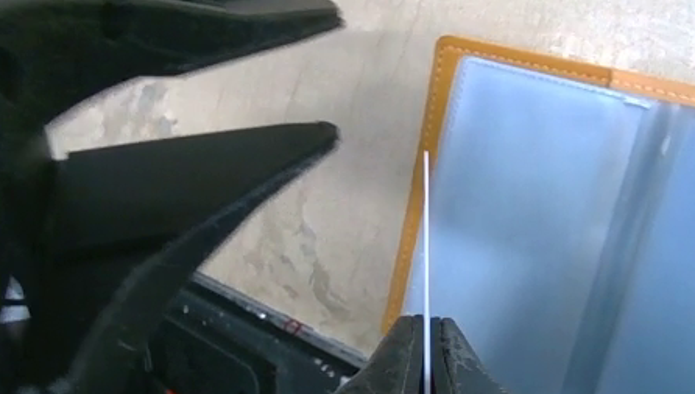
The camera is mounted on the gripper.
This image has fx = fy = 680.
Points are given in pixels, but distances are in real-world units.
distance the point at (x=189, y=360) to the point at (x=164, y=212): 16 cm.
distance the point at (x=203, y=259) to the point at (x=402, y=290): 8 cm.
distance the point at (x=155, y=39) to the point at (x=515, y=8): 10 cm.
the point at (x=164, y=212) camera range: 17 cm.
the point at (x=155, y=39) z-depth: 14 cm.
the point at (x=189, y=360) distance from lens: 31 cm.
distance camera to the point at (x=203, y=259): 17 cm.
